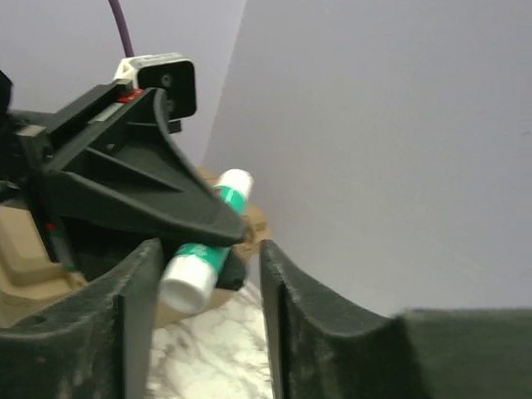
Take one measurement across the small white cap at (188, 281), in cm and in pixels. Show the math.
Real size ≈ 2.2 cm
Edges: (177, 310), (198, 258)
Size in pixels = √((198 - 177)² + (310 - 258)²) = 56 px
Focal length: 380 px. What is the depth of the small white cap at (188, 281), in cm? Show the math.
Distance = focal length × real size / size in pixels = 380 × 2.2 / 56 = 14.9 cm
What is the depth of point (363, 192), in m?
0.66
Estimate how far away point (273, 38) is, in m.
0.76
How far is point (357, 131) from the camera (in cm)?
65.3
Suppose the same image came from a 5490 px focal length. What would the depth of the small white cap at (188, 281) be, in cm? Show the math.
Distance = focal length × real size / size in pixels = 5490 × 2.2 / 56 = 215.7 cm
